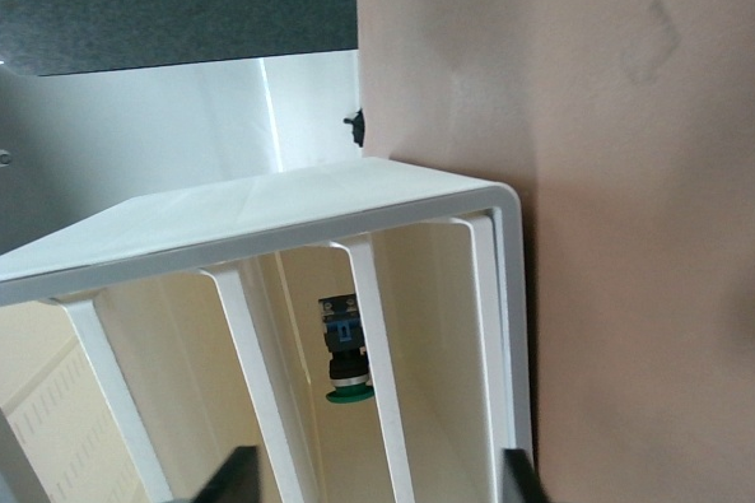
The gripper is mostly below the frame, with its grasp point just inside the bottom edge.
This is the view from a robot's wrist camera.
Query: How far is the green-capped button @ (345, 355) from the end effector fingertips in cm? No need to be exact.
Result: 19 cm
